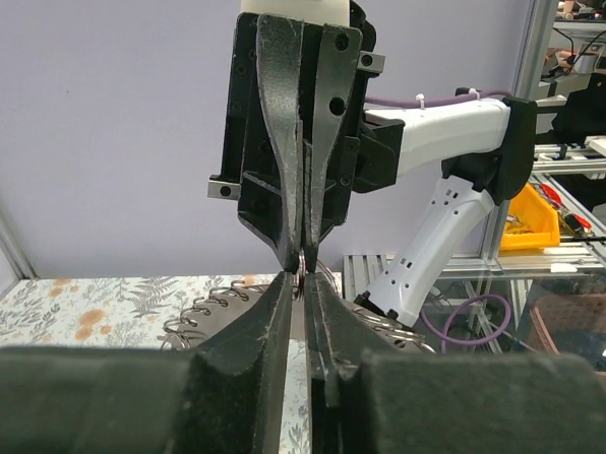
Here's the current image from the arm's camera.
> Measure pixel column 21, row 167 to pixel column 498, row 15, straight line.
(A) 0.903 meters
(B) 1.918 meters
A
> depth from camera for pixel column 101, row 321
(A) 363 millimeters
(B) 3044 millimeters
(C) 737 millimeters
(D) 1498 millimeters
C
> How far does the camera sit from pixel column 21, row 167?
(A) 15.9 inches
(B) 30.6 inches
B
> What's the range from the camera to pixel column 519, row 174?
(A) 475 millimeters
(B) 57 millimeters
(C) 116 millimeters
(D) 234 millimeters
A
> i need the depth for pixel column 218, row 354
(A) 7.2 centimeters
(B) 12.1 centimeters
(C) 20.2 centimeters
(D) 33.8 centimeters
A
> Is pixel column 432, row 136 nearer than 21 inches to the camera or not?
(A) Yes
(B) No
A
